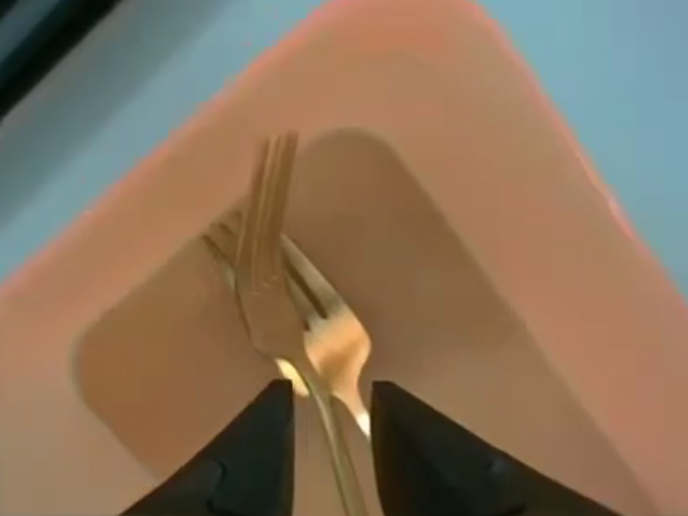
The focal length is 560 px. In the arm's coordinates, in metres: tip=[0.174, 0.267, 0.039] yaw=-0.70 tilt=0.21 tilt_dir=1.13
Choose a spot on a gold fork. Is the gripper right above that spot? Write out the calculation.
Gold fork: at (265, 300)
Where the gripper would land: (331, 364)
Offset right in the picture ≈ -0.016 m
Offset up in the picture ≈ 0.016 m
Picture right, in the arm's axes = (cos(yaw), sin(yaw)) = (cos(-0.70), sin(-0.70)) = (0.765, -0.644)
Picture up, in the arm's axes = (-sin(yaw), cos(yaw)) = (0.644, 0.765)
Move = offset right · picture right + offset up · picture up = -0.016 · (0.765, -0.644) + 0.016 · (0.644, 0.765) = (-0.002, 0.023) m
Goal = tip + move = (0.174, 0.267) + (-0.002, 0.023) = (0.172, 0.290) m
Length of the move = √((-0.002)² + 0.023²) = 0.023 m
Lined up (within 0.02 m)? 0.023 ≥ 0.02, so no
